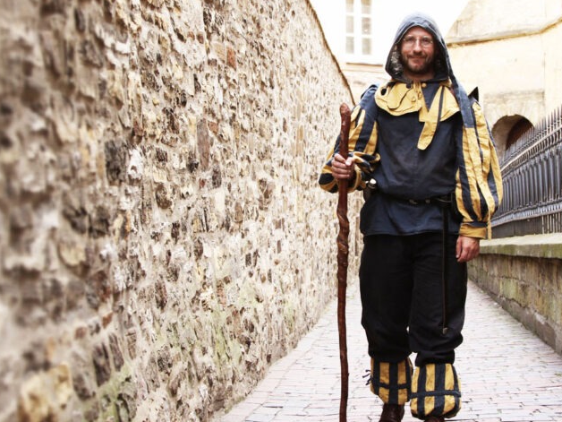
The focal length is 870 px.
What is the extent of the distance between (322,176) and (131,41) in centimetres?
144

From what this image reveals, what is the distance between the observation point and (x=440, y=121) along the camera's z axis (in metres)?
4.13

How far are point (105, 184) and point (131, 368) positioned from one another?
0.68 m

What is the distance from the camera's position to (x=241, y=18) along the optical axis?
5.37 m

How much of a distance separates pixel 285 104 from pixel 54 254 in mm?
5019

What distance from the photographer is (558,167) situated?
7030mm

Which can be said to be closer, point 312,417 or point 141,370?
point 141,370

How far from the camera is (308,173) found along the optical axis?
28.9 ft

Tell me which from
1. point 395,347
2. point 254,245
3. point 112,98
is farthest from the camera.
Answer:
point 254,245

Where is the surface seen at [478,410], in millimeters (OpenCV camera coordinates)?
(1067, 1078, 4695)

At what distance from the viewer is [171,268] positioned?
3.70m

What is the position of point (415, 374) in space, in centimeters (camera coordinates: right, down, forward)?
(63, 76, 406)

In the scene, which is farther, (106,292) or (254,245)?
(254,245)

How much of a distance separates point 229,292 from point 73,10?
8.29 feet

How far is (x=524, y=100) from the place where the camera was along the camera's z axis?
2304 cm

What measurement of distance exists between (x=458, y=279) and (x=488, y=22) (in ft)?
70.3

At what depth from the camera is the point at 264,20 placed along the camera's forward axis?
6.21m

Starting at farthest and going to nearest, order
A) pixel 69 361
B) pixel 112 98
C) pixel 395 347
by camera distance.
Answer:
pixel 395 347 → pixel 112 98 → pixel 69 361

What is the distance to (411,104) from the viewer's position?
419 cm

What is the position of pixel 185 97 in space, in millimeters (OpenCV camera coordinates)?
(-437, -523, 4007)

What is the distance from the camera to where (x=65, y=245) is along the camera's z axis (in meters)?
2.46

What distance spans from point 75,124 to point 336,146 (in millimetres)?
1953
